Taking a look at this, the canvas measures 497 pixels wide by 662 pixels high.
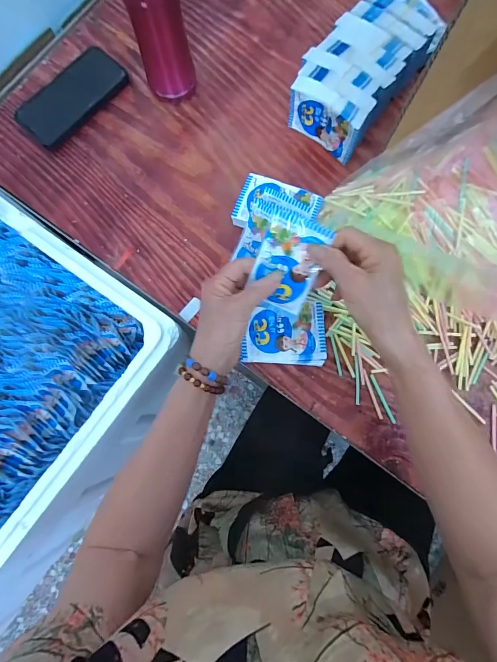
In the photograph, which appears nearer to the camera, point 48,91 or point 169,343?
point 169,343

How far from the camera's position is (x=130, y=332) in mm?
513

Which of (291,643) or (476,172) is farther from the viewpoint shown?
(476,172)

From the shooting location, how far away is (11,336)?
46.5 cm

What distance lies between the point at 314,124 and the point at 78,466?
0.538 m

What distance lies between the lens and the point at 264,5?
533mm

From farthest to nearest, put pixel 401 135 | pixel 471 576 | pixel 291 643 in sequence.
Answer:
pixel 401 135, pixel 471 576, pixel 291 643

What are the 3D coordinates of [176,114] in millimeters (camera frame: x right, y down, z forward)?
(-108, -322, 507)

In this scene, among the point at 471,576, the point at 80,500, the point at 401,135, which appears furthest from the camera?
the point at 80,500

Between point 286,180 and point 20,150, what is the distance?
0.398m

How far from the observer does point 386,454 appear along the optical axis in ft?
1.355

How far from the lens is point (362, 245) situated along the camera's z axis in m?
0.315

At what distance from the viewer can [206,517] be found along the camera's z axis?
1.462 feet

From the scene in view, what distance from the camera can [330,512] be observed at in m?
0.449

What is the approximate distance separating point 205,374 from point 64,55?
1.841 ft

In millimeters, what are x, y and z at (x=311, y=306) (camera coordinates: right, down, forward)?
(80, -32, 434)

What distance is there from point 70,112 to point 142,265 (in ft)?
0.854

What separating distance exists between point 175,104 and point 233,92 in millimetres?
88

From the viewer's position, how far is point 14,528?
15.11 inches

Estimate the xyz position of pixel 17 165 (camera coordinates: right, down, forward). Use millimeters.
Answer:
(-341, -245, 503)

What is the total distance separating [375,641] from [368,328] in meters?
0.227

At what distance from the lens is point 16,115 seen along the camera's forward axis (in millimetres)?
501

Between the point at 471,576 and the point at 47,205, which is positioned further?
the point at 47,205
